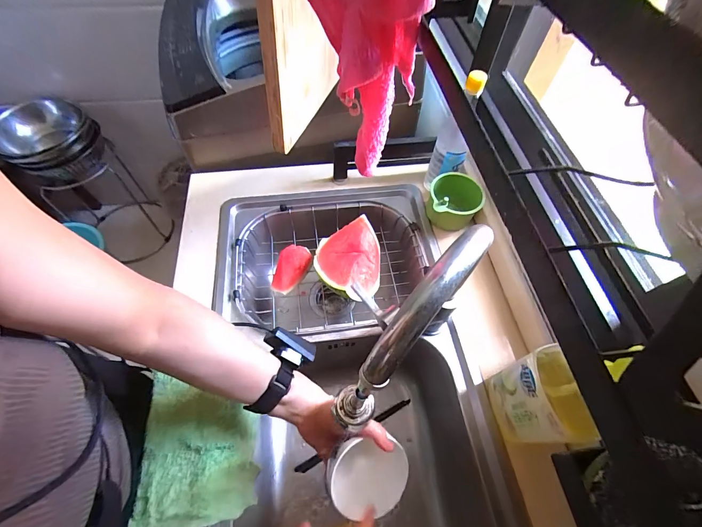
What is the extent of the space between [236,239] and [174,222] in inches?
49.33

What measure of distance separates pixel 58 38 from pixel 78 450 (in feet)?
5.285

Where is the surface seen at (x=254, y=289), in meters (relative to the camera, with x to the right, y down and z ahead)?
(-0.189, 0.051, 0.634)

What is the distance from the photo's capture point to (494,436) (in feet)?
1.589

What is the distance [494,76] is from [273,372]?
0.674 m

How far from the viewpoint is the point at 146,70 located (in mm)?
1249

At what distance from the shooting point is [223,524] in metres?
0.408

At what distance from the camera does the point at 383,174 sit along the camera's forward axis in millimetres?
746

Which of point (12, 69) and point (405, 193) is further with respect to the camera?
point (12, 69)

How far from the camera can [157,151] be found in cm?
154.3

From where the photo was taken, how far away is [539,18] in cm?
60.2

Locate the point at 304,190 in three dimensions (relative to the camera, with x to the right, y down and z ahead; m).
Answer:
(-0.102, -0.159, 0.704)

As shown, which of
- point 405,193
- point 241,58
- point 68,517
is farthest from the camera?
point 241,58

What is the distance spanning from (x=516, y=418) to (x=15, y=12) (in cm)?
189.2

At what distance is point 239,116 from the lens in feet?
2.141

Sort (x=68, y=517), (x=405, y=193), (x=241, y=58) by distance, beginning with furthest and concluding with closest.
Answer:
(x=241, y=58) → (x=405, y=193) → (x=68, y=517)

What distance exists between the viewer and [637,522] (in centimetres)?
23.7

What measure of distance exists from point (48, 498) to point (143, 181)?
174.8 cm

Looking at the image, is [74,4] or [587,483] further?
[74,4]

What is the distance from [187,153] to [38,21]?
1087 millimetres

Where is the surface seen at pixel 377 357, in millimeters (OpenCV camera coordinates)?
(22, 76, 261)

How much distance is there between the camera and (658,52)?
1.385 feet

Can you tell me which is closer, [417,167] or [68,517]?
[68,517]
